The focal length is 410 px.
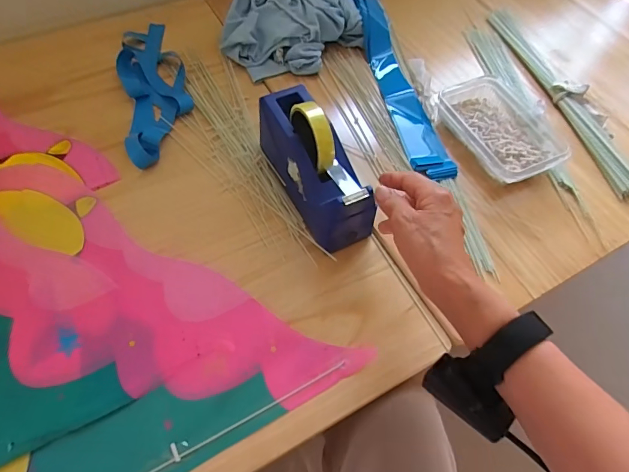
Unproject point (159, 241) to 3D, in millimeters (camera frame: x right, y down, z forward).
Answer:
(-195, 6, 513)

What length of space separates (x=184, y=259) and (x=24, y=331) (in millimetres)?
187

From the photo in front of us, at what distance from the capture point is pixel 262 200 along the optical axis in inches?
21.75

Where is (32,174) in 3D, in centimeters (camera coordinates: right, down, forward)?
(-37.9, -8.2, 54.6)

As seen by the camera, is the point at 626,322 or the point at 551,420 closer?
the point at 551,420

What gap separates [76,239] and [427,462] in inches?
18.73

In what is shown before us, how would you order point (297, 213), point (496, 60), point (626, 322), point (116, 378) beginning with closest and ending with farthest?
point (116, 378) < point (297, 213) < point (496, 60) < point (626, 322)

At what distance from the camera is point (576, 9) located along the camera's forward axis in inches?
31.81

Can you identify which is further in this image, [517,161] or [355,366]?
[517,161]

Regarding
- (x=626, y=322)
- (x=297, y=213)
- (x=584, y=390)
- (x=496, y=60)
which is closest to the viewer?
(x=584, y=390)

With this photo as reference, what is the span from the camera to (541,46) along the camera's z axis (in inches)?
29.72

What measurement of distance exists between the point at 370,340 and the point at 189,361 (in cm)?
20.0

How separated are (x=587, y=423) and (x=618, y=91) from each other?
2.194 feet

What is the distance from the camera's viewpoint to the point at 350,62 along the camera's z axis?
2.309 ft

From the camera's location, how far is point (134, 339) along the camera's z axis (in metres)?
0.447

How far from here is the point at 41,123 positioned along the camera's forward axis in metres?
0.603

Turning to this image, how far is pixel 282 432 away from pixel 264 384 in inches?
1.98

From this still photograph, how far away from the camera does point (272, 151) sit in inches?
21.86

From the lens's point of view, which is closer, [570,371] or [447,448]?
[570,371]

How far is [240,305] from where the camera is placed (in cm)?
48.0

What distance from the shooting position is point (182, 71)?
0.661m

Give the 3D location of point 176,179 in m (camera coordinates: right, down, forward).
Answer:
(-0.191, -0.078, 0.568)

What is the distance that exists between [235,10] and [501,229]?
551 mm
